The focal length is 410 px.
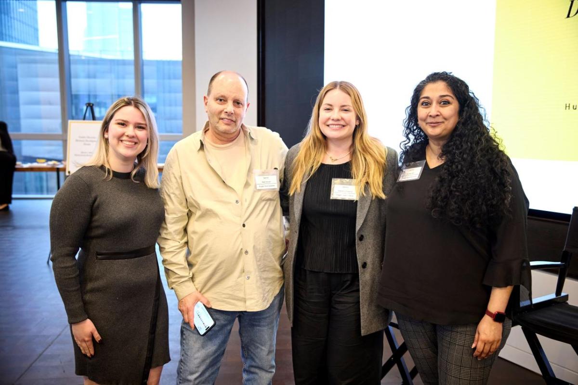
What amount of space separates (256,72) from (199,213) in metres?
3.82

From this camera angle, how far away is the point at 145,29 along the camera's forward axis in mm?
9141

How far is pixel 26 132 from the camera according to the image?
9.12m

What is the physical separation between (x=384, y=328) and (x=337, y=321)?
201 mm

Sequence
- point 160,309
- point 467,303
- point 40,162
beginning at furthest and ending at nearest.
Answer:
1. point 40,162
2. point 160,309
3. point 467,303

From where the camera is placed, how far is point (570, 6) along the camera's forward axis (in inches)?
88.7

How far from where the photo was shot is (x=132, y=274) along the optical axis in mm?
1642

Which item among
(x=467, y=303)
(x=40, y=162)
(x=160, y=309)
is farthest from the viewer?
(x=40, y=162)

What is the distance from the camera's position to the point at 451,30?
2768 millimetres

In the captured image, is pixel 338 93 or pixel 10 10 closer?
pixel 338 93

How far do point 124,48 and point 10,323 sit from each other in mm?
7293

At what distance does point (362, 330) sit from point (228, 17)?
14.8ft

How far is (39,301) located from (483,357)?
154 inches

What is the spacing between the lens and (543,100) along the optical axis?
7.85 feet

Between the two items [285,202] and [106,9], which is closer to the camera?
[285,202]

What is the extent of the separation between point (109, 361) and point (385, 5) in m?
3.15

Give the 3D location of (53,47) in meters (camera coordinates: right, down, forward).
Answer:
(-5.15, -3.18, 9.02)

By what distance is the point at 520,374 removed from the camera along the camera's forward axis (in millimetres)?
2648

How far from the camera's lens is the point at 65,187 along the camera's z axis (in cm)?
154

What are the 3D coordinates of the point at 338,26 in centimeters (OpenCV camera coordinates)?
(49, -164, 404)

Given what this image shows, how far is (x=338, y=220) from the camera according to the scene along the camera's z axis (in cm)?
169

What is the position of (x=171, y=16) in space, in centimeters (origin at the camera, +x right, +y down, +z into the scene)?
(-261, -394, 918)

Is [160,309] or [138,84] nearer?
[160,309]
